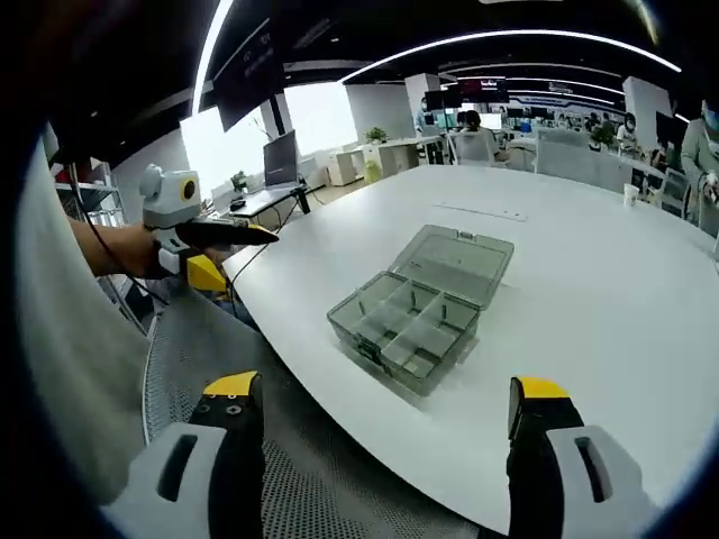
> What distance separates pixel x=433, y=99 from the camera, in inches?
118.2 inches
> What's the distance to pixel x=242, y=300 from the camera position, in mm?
478 millimetres
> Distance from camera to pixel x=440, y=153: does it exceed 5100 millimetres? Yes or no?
no
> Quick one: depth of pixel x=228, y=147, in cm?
290.0 centimetres
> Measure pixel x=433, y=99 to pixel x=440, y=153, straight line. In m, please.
1.026 metres
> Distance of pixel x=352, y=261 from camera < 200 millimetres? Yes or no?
no
